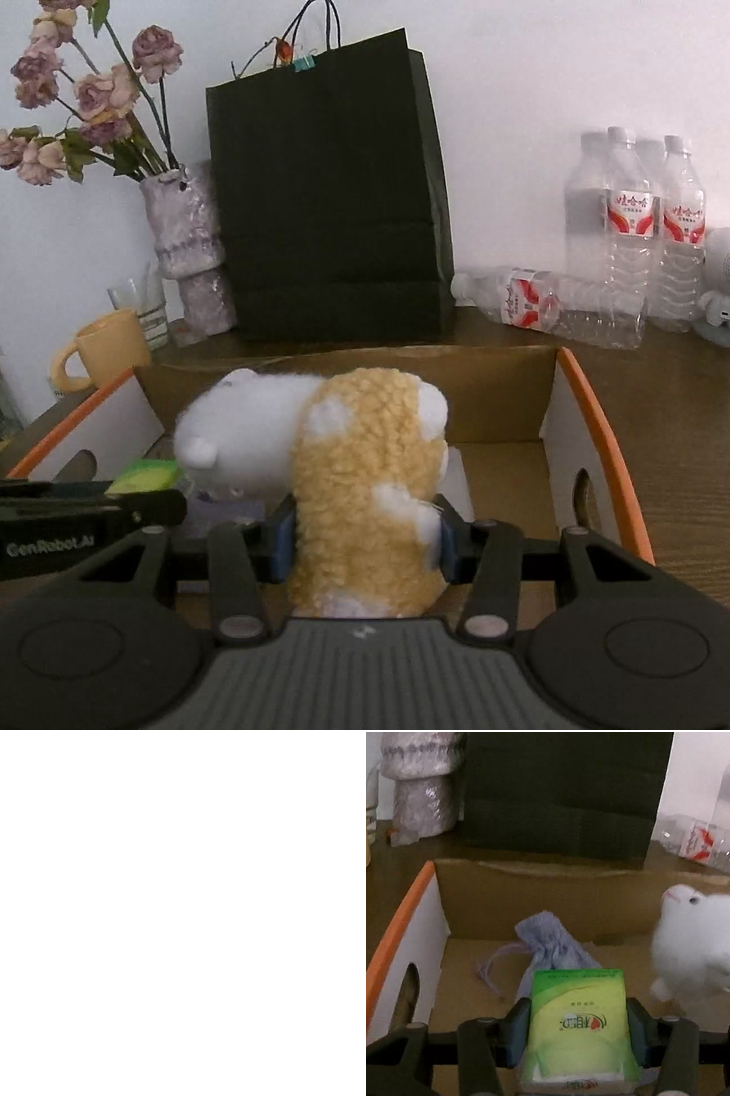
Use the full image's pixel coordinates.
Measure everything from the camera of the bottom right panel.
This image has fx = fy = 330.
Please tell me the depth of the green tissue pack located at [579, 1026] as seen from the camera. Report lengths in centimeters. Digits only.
13.1
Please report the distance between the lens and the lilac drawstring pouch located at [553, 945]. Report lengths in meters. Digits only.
0.222
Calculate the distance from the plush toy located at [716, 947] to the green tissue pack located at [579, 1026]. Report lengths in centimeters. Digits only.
7.2
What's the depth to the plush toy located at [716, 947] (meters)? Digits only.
0.135
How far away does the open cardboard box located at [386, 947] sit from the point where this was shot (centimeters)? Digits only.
15.1
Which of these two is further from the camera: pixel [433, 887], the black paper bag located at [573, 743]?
black paper bag located at [573, 743]
